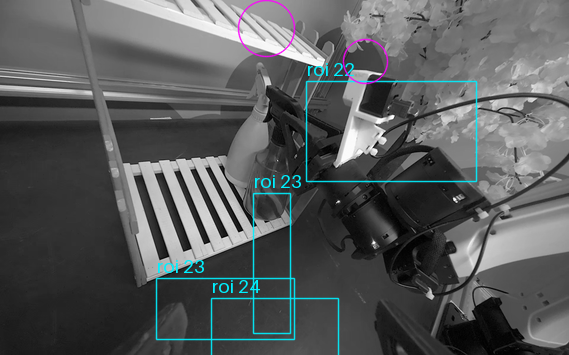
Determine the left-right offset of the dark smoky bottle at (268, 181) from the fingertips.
0.021 meters left

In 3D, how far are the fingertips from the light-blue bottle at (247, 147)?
0.309 meters

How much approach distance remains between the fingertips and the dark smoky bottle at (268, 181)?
0.243 meters

